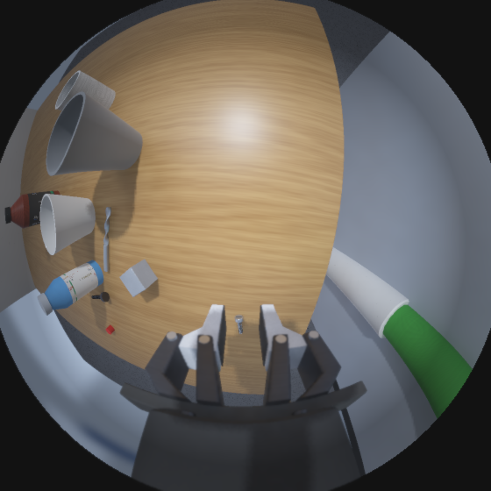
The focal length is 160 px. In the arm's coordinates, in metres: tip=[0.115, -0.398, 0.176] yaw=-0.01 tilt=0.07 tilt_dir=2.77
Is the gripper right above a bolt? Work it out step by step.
Bolt: pixel (239, 320)
Spot straight below the gripper: (247, 262)
Gap right in the picture ≈ -0.008 m
Gap up in the picture ≈ -0.076 m
Picture right, in the arm's axes = (cos(yaw), sin(yaw)) = (cos(-0.01), sin(-0.01)) = (1.000, -0.010)
Picture up, in the arm's axes = (-sin(yaw), cos(yaw)) = (0.010, 1.000)
Move = gap right * picture right + gap up * picture up = -0.008 * (1.000, -0.010) + (-0.076) * (0.010, 1.000) = (-0.009, -0.076) m
Target = tip + move = (0.115, -0.398) + (-0.009, -0.076) = (0.106, -0.474) m
Length of the move = sqrt((-0.009)^2 + (-0.076)^2) = 0.077 m
Lined up (within 0.02 m)? 0.077 >= 0.02, so no
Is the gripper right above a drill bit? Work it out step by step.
Drill bit: pixel (106, 239)
Spot straight below the gripper: (247, 262)
Gap right in the picture ≈ -0.208 m
Gap up in the picture ≈ 0.026 m
Picture right, in the arm's axes = (cos(yaw), sin(yaw)) = (cos(-0.01), sin(-0.01)) = (1.000, -0.010)
Picture up, in the arm's axes = (-sin(yaw), cos(yaw)) = (0.010, 1.000)
Move = gap right * picture right + gap up * picture up = -0.208 * (1.000, -0.010) + 0.026 * (0.010, 1.000) = (-0.208, 0.028) m
Target = tip + move = (0.115, -0.398) + (-0.208, 0.028) = (-0.093, -0.370) m
Length of the move = sqrt((-0.208)^2 + 0.028^2) = 0.210 m
Lined up (within 0.02 m)? 0.210 >= 0.02, so no
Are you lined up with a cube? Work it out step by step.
Cube: pixel (138, 278)
Spot straight below the gripper: (247, 262)
Gap right in the picture ≈ -0.128 m
Gap up in the picture ≈ -0.015 m
Picture right, in the arm's axes = (cos(yaw), sin(yaw)) = (cos(-0.01), sin(-0.01)) = (1.000, -0.010)
Picture up, in the arm's axes = (-sin(yaw), cos(yaw)) = (0.010, 1.000)
Move = gap right * picture right + gap up * picture up = -0.128 * (1.000, -0.010) + (-0.015) * (0.010, 1.000) = (-0.128, -0.014) m
Target = tip + move = (0.115, -0.398) + (-0.128, -0.014) = (-0.013, -0.412) m
Length of the move = sqrt((-0.128)^2 + (-0.014)^2) = 0.129 m
Lined up (within 0.02 m)? 0.129 >= 0.02, so no
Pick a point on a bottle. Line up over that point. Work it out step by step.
Bottle: pixel (75, 287)
Spot straight below the gripper: (247, 262)
Gap right in the picture ≈ -0.250 m
Gap up in the picture ≈ -0.031 m
Picture right, in the arm's axes = (cos(yaw), sin(yaw)) = (cos(-0.01), sin(-0.01)) = (1.000, -0.010)
Picture up, in the arm's axes = (-sin(yaw), cos(yaw)) = (0.010, 1.000)
Move = gap right * picture right + gap up * picture up = -0.250 * (1.000, -0.010) + (-0.031) * (0.010, 1.000) = (-0.250, -0.029) m
Target = tip + move = (0.115, -0.398) + (-0.250, -0.029) = (-0.135, -0.427) m
Length of the move = sqrt((-0.250)^2 + (-0.029)^2) = 0.252 m
Lined up already (within 0.02 m)? 0.252 >= 0.02, so no
